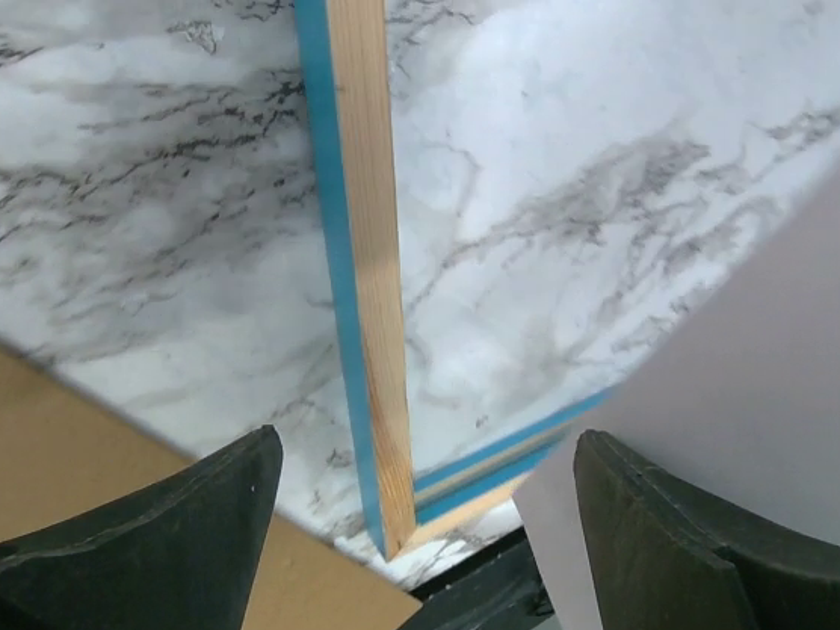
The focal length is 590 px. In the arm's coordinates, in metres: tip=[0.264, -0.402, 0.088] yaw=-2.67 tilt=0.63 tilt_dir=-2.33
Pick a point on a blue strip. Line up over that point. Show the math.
Blue strip: at (355, 381)
Spot straight below the gripper: (318, 321)
Error right in the picture ~ 0.005 m
Error up in the picture ~ -0.021 m
Picture right, in the arm's axes = (cos(yaw), sin(yaw)) = (cos(-2.67), sin(-2.67)) = (-0.891, -0.454)
Picture up, in the arm's axes = (-sin(yaw), cos(yaw)) = (0.454, -0.891)
Move = error right * picture right + error up * picture up = 0.005 * (-0.891, -0.454) + (-0.021) * (0.454, -0.891) = (-0.014, 0.016) m
Goal = tip + move = (0.264, -0.402) + (-0.014, 0.016) = (0.250, -0.386) m
Length of the move = sqrt((-0.014)**2 + 0.016**2) = 0.021 m
Already lined up (within 0.02 m)? 0.021 >= 0.02, so no
